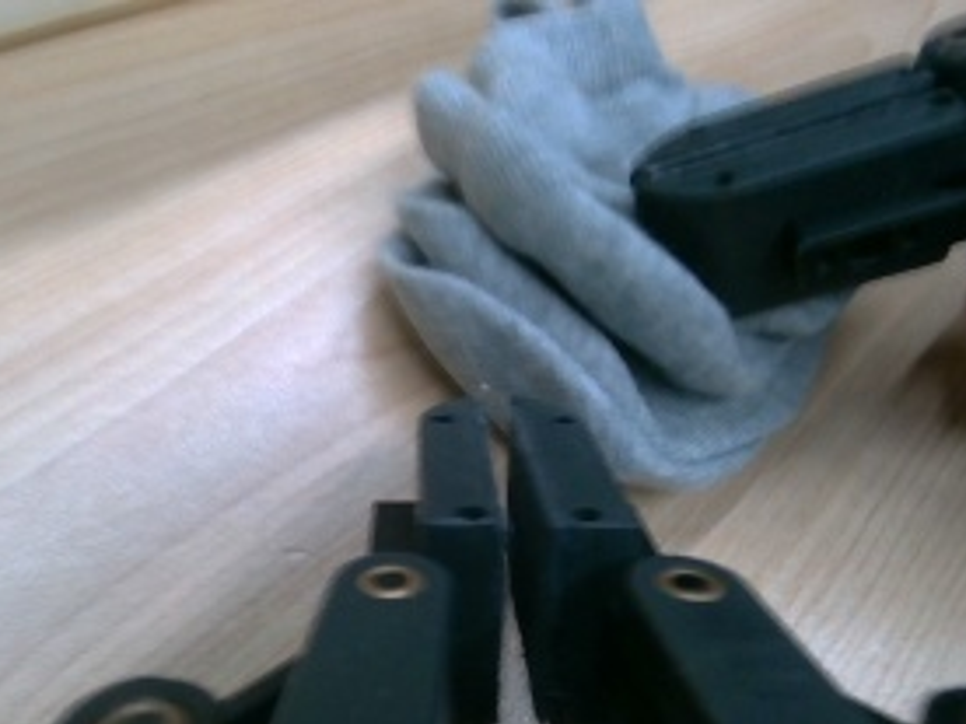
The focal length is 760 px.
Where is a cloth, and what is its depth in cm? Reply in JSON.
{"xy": [561, 313], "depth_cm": 10.5}
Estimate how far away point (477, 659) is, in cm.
6.7
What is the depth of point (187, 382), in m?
0.113
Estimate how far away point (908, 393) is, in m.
0.150
